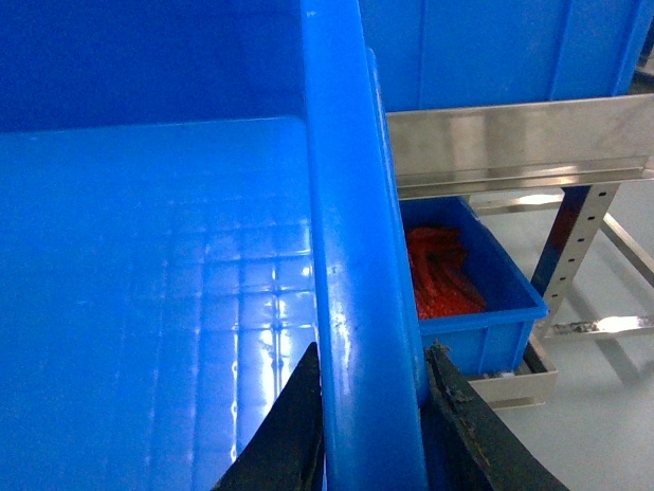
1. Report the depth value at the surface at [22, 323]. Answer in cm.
The camera is 24.1 cm from the surface at [22, 323].
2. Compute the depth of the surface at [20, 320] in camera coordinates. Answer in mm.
Roughly 242 mm.
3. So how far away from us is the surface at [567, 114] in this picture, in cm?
It's roughly 46.0 cm from the lens.
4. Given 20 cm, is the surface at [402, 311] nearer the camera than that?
Yep
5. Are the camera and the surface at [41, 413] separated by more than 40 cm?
Nope
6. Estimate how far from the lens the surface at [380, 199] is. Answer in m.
Roughly 0.087 m.
